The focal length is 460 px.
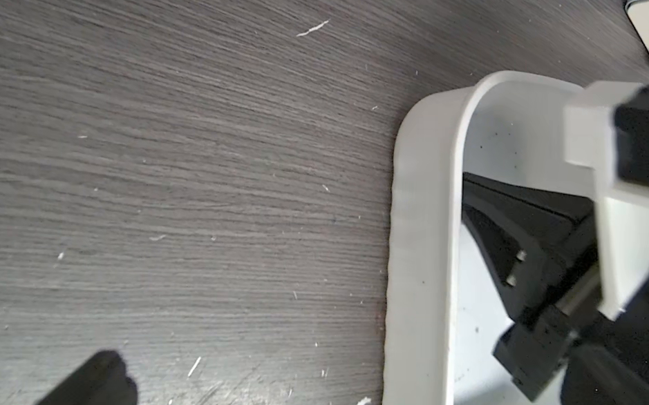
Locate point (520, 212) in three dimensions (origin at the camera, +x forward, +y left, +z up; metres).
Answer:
(0.244, -0.103, -0.003)

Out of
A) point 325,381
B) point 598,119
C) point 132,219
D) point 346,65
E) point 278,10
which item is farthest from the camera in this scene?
point 325,381

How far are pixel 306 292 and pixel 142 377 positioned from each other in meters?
0.089

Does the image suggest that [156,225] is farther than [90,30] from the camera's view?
Yes

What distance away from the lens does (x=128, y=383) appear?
0.347 feet

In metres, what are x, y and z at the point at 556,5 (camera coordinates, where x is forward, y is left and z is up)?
(0.380, -0.203, 0.162)

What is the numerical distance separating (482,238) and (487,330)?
117 millimetres

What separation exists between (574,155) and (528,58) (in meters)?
0.213

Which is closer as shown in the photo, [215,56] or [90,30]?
[90,30]

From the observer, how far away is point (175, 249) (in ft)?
0.741

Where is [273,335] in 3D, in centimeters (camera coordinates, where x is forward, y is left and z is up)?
(26.2, 2.7, -6.4)

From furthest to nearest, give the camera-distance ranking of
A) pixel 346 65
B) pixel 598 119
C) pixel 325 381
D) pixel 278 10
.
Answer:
pixel 325 381 > pixel 346 65 > pixel 278 10 > pixel 598 119

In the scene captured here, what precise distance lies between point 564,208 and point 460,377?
0.521 feet

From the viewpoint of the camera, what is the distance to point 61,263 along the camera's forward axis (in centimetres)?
20.0

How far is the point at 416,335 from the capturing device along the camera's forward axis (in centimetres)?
26.8

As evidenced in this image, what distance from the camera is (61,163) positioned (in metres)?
0.193

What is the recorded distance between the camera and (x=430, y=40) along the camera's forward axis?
0.302 m

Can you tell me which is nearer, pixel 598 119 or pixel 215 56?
pixel 598 119

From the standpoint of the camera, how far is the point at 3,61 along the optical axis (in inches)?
6.94

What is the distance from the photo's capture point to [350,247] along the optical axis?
284 mm

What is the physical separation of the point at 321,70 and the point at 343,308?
0.132 metres

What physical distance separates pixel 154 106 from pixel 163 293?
0.266 feet

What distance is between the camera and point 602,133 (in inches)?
6.90
